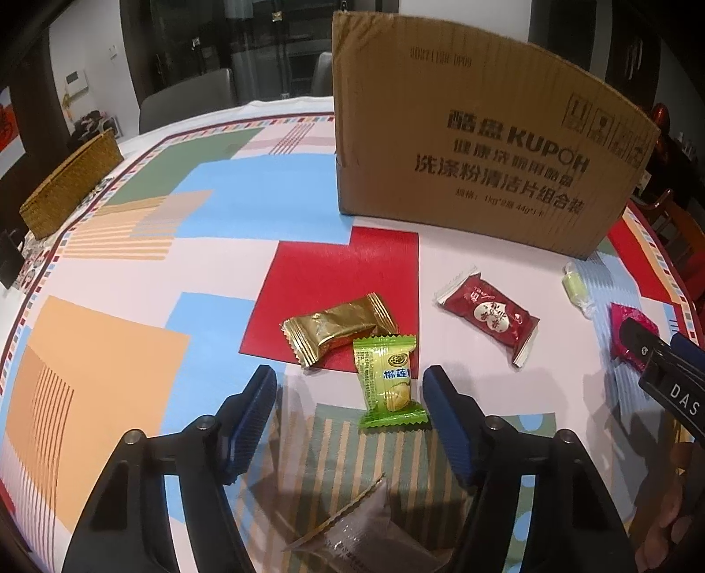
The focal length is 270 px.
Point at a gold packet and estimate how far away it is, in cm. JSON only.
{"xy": [312, 335], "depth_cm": 13.5}
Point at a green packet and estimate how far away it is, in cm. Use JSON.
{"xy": [380, 357], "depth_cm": 12.7}
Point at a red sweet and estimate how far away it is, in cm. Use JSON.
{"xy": [468, 297], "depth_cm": 14.1}
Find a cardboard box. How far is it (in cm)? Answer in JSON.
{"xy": [466, 128], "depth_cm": 12.4}
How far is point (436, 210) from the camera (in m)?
0.181
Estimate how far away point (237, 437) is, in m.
0.070
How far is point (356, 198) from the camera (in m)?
0.187
